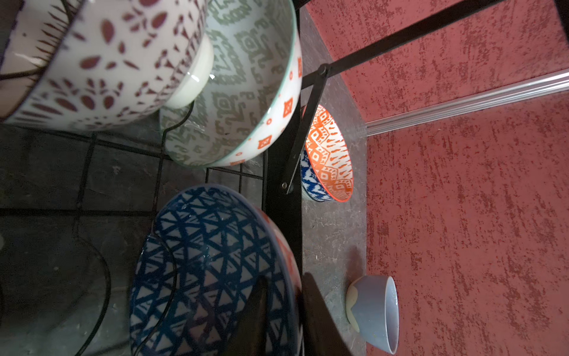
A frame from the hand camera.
Operator: In the picture, do the jaws of the gripper sit to the left or to the right of the blue lattice bowl at x=222, y=240?
Robot: right
Operator: Between the orange-patterned bowl at x=324, y=160 and the dish rack at x=281, y=200, which object is the farther one from the gripper's fingertips?
Robot: the orange-patterned bowl
Operator: With respect to the orange-patterned bowl at x=324, y=160, where is the blue lattice bowl at x=222, y=240 in depth from the camera: closer or farther?
Robot: closer
Operator: Is the blue lattice bowl at x=222, y=240 down or up from the orange-patterned bowl at x=324, y=160, going by the image?
Robot: down
